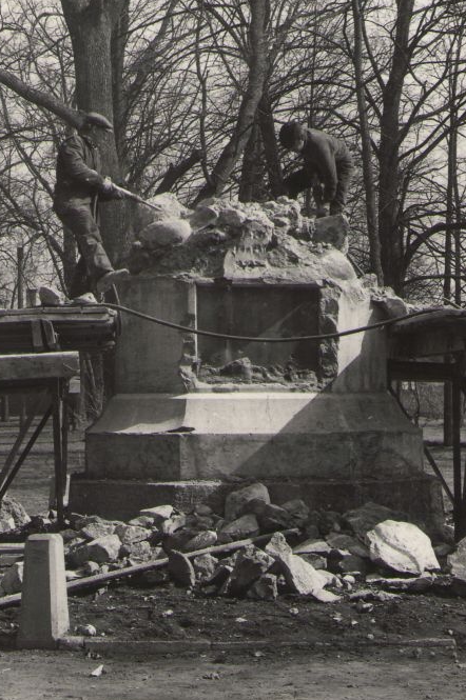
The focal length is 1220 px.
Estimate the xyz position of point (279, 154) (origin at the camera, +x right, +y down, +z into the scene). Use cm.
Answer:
(76, -318, 1982)

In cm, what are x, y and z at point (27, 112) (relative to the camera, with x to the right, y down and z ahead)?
(-392, -456, 2328)

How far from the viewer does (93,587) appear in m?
7.90

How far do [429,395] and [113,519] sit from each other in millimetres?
24472

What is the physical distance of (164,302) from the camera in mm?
10387

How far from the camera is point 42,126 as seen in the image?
21270 mm

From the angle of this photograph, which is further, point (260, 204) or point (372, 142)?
point (372, 142)

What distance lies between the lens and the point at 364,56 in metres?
19.3

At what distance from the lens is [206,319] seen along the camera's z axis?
10409mm

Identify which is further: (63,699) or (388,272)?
(388,272)

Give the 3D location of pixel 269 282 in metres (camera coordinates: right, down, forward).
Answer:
(0.31, -0.58, 10.41)

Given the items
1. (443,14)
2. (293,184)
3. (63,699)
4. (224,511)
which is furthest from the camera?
(443,14)

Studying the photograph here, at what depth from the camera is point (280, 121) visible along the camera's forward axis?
65.8ft

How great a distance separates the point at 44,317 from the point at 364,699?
4.76 meters

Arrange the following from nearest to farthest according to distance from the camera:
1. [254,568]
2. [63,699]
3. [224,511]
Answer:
[63,699] < [254,568] < [224,511]

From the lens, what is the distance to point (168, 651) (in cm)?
659

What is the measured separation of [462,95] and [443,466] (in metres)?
5.70

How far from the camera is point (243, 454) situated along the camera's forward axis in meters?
9.90

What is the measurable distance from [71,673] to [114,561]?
7.61 feet

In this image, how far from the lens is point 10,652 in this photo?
6537mm

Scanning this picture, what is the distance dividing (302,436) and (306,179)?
3.24 metres

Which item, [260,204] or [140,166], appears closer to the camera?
[260,204]

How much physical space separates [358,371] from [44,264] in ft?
75.4
